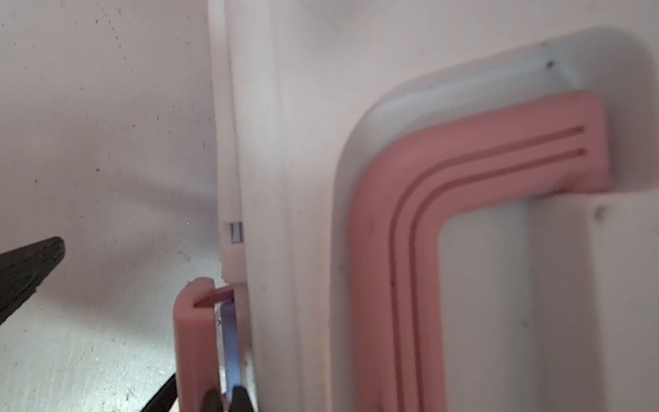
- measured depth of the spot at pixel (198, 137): 20 centimetres.
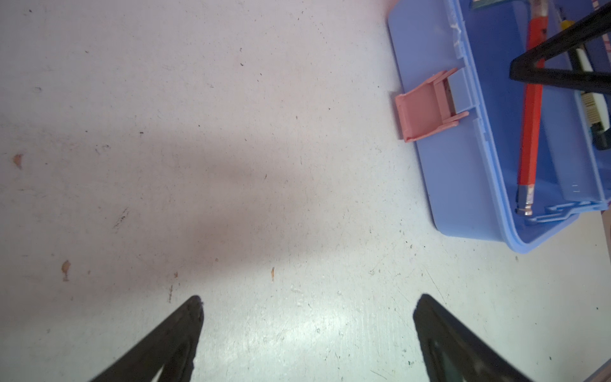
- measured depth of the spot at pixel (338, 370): 18 centimetres.
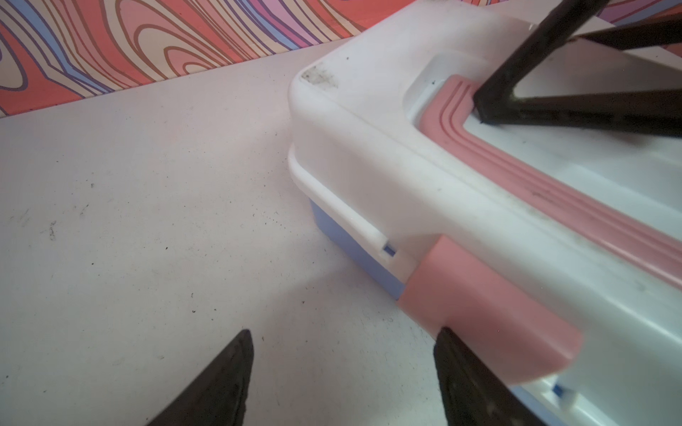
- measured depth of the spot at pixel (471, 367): 7 centimetres.
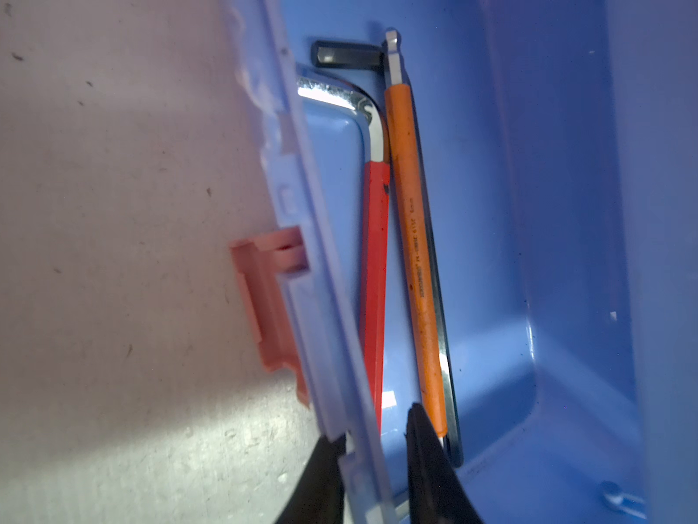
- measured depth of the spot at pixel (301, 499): 6 centimetres.
